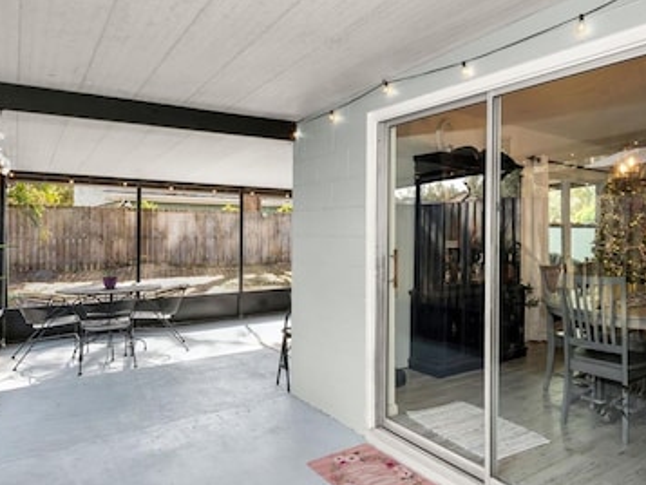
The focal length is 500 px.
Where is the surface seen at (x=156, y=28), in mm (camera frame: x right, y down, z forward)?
(-765, -997, 2466)

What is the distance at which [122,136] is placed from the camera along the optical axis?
475 centimetres

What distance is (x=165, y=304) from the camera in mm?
6461

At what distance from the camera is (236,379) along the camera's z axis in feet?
15.3

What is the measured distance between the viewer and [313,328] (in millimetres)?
3873

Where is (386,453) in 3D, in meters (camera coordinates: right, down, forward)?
(0.40, 1.29, 2.98)

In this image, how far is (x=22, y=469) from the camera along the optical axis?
2.92 metres

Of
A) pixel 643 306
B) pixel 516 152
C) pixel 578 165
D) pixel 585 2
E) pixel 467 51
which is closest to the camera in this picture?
pixel 585 2

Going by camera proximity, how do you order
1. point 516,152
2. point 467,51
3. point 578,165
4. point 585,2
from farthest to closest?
1. point 578,165
2. point 516,152
3. point 467,51
4. point 585,2

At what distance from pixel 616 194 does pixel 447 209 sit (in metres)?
1.28

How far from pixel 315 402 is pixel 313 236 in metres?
1.28

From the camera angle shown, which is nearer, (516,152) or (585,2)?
(585,2)

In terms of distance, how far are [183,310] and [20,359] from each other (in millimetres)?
2422

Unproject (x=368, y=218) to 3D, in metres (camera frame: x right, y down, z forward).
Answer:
(0.31, -0.15, 3.26)

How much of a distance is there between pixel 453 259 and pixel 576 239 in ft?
3.08

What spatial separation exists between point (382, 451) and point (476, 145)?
1.95 meters

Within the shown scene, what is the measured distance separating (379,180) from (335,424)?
5.65 ft

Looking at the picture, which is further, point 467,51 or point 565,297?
point 565,297

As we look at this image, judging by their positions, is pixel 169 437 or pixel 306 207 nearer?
pixel 169 437

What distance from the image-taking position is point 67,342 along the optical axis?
20.7ft

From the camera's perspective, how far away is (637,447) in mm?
2747

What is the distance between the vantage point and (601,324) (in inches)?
118

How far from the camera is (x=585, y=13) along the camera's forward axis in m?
1.97
